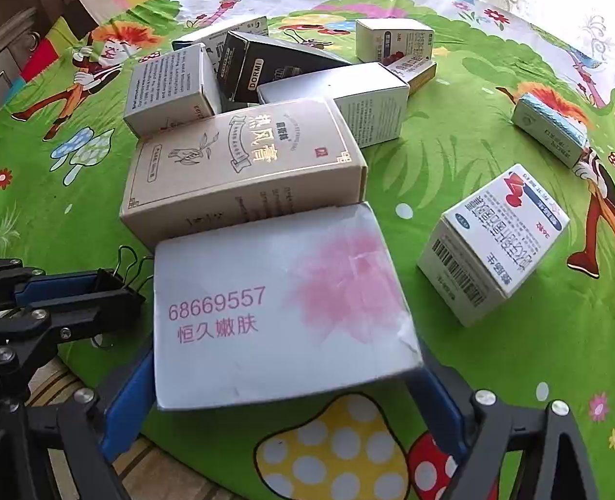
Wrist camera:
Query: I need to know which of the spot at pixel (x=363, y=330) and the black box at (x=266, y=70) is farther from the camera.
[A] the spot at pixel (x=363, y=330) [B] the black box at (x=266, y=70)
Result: B
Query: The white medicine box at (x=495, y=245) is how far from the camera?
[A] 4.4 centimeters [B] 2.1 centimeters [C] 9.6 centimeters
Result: C
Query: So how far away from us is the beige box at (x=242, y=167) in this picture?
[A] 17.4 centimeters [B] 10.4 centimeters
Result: B
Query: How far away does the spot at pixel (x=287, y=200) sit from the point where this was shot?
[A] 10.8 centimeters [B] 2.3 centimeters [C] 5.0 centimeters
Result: A
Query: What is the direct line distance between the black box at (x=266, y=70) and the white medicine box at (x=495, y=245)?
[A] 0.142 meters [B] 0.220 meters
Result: A
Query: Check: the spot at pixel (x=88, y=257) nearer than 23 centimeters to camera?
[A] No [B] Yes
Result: B
